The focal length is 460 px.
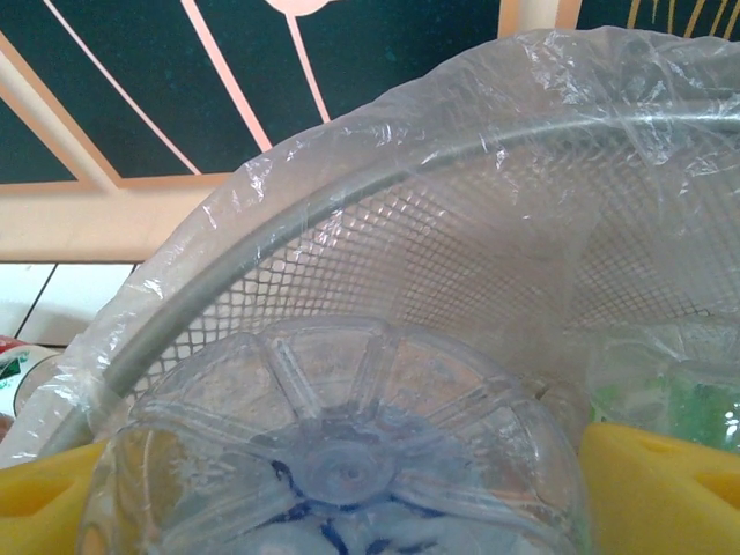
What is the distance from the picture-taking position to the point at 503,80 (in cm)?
10.9

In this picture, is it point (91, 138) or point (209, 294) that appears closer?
point (209, 294)

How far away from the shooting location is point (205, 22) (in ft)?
0.889

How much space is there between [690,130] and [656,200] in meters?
0.019

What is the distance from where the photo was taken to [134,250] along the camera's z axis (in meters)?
0.480

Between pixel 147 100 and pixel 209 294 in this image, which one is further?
pixel 147 100

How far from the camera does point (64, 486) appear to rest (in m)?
0.068

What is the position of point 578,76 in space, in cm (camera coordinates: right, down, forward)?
(5.0, -4.9, 10.9)

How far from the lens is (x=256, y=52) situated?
284 millimetres

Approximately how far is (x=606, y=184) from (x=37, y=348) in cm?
44.6

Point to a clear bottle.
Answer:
(335, 441)

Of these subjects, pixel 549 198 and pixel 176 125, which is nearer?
pixel 549 198

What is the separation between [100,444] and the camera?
0.265 ft

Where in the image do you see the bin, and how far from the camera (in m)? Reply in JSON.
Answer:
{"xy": [382, 232], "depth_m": 0.120}

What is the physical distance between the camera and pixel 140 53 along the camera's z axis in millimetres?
292

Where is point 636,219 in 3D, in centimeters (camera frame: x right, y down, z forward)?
(7.3, -1.7, 12.5)

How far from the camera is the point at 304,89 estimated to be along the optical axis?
0.305 metres

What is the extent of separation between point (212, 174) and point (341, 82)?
0.145 meters

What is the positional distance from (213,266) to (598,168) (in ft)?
0.313
